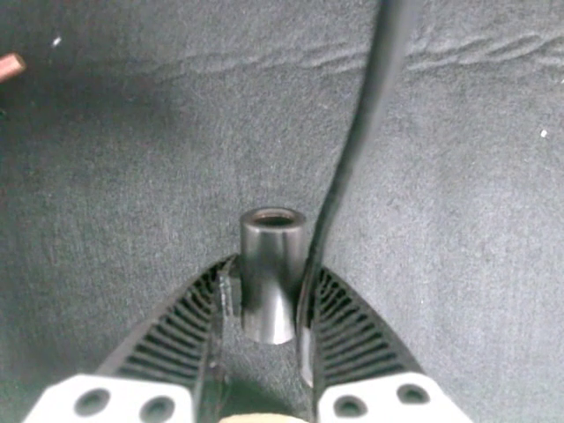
Query: point (463, 388) further from lens than the dark sleeve at pixel (271, 265)
Return a boolean.
Result: True
Query: Give the depth of point (365, 389) relative to the camera. In centimetres, please. Round it.
Result: 8 cm.
Query: Estimate depth: point (13, 44). In centimetres, please. Round it.
Result: 22 cm.
